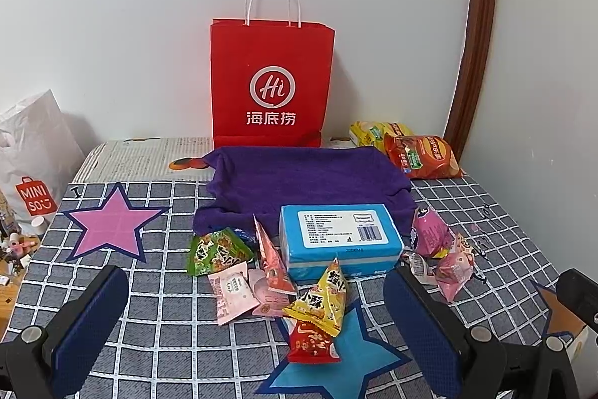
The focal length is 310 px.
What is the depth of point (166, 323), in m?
0.317
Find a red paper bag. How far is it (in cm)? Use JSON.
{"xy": [271, 68], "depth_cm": 52.8}
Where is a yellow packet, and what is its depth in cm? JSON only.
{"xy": [321, 306], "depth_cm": 30.5}
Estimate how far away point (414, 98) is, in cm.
73.5
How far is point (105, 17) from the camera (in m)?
0.526
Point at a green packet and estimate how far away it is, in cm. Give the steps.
Location: (215, 251)
Opposite edges: (212, 232), (222, 270)
Size in pixels = √((222 - 212)² + (270 - 232)²) = 39 px
Actual size ≈ 4.9 cm
Distance from the camera = focal length · actual size / size in pixels = 310 · 4.9 / 39 = 38.9 cm
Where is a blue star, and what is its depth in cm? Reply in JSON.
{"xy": [340, 383], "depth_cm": 25.6}
